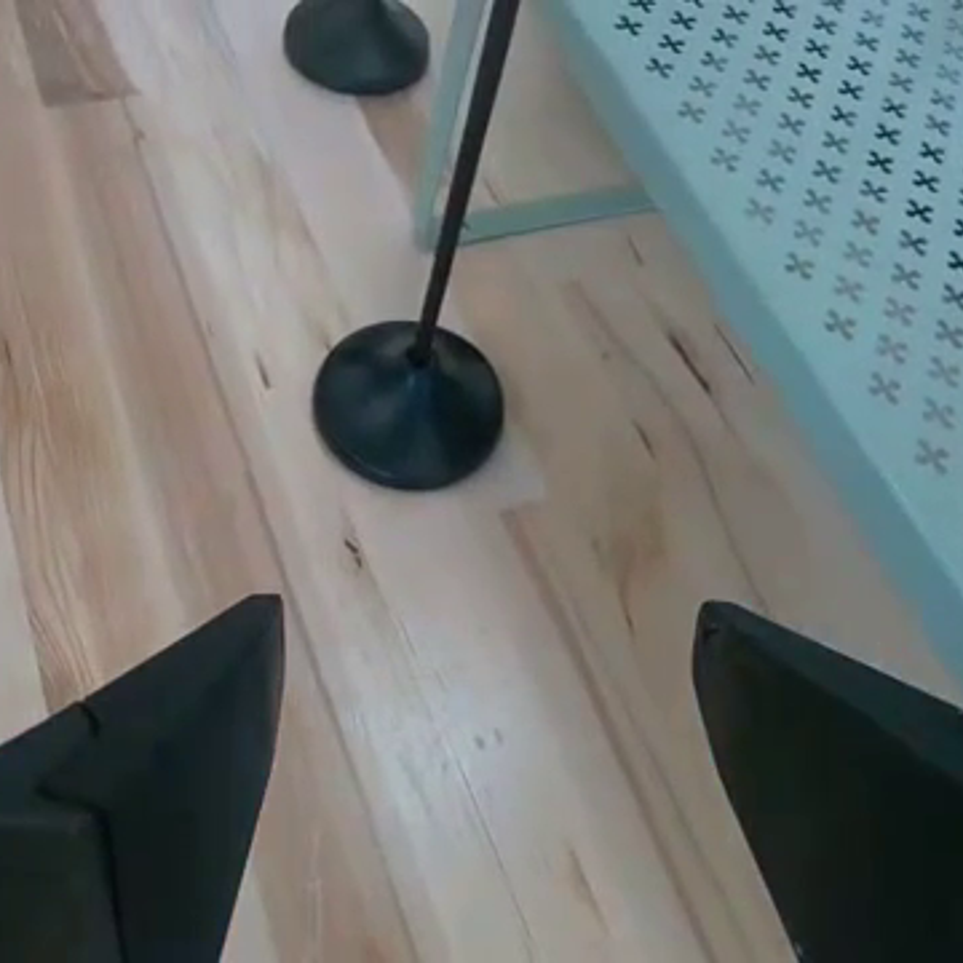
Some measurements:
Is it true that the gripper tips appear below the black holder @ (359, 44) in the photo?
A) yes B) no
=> A) yes
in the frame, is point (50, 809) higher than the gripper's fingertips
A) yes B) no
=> B) no
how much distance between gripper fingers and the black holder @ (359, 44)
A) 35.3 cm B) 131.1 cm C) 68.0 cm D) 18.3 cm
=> A) 35.3 cm
